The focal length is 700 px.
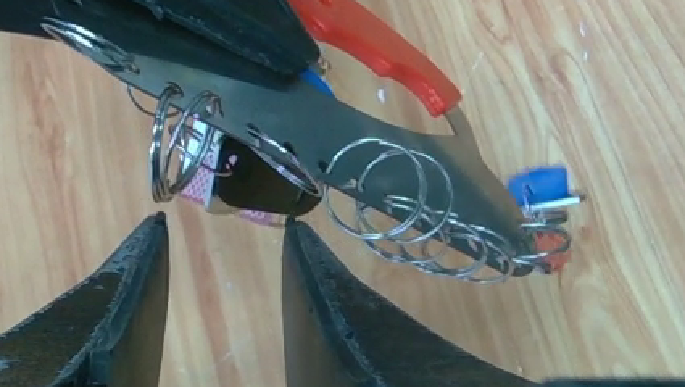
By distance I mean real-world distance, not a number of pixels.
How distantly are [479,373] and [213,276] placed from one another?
1.038 ft

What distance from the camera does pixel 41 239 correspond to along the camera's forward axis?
0.445 metres

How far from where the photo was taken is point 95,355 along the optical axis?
77mm

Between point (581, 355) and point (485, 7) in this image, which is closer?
point (581, 355)

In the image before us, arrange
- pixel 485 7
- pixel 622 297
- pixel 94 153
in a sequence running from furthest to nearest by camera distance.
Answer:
1. pixel 94 153
2. pixel 485 7
3. pixel 622 297

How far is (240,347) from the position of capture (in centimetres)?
37.2

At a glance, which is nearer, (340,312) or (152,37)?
(340,312)

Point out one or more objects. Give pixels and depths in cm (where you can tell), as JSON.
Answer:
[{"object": "keys", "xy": [539, 186], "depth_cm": 31.3}, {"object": "keyring", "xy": [282, 157]}, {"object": "red fob", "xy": [553, 247]}]

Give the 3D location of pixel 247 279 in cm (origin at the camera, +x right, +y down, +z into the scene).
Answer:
(-5.2, 4.6, 37.4)

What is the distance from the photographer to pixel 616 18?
312mm

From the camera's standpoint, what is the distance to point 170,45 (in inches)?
5.83

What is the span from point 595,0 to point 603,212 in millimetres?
91

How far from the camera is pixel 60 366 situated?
72 mm

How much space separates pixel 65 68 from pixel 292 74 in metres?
0.338

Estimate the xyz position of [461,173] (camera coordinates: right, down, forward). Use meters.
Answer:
(0.028, -0.005, 0.178)

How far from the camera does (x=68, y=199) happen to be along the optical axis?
0.439 m

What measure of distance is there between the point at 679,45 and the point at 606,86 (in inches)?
1.19

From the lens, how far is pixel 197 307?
386 mm
